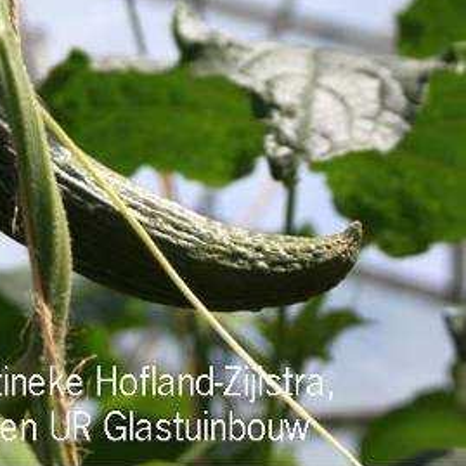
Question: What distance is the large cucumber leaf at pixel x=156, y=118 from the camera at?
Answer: 1347mm

